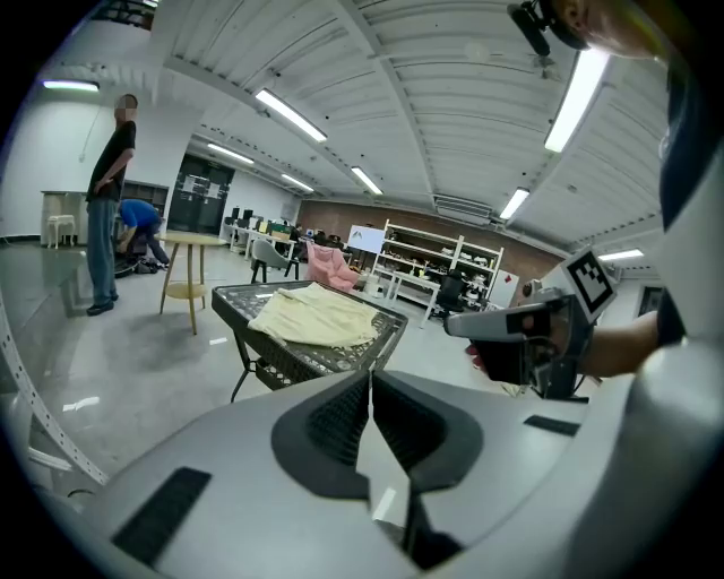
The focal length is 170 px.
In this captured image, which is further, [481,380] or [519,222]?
[519,222]

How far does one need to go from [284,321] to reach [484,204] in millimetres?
4742

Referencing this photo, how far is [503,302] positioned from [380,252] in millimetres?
3423

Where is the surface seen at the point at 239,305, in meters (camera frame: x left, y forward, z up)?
(0.404, 0.476, -0.052)

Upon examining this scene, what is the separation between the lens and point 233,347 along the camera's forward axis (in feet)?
3.728

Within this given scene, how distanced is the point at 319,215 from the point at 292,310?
622.9 centimetres

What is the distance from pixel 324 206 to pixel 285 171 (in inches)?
75.17

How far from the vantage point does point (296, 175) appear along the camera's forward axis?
14.863ft

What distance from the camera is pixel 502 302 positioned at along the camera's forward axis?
11.160ft

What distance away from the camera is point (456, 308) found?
3.284 meters

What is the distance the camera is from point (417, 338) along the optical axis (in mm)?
2378

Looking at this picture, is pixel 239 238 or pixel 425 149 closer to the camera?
pixel 425 149

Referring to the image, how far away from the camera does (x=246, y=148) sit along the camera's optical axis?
3.012 metres

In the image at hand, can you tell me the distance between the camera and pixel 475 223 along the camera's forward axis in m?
3.950

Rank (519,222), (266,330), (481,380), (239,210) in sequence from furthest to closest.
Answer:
(239,210) → (519,222) → (481,380) → (266,330)

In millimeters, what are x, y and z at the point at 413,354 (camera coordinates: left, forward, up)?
(-568, 1926, -770)

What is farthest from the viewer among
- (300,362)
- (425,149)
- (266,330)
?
(425,149)

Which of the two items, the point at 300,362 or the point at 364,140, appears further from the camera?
the point at 364,140

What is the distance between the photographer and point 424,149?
2.258 meters

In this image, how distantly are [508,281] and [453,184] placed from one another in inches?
99.97

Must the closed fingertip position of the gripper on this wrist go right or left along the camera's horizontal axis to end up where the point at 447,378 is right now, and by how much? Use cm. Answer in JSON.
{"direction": "right", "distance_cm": 86.1}

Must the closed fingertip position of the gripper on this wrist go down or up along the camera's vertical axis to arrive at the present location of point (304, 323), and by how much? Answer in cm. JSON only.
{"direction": "down", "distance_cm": 4.9}

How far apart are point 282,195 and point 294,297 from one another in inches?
254.10

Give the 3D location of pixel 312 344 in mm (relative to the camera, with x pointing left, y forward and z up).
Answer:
(133, 413, -138)

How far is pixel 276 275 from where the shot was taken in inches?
129.04

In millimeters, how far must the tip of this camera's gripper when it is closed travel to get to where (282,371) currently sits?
345

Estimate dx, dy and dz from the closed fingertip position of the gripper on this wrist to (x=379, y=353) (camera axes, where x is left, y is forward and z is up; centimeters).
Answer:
(-3.3, 37.1, -13.2)
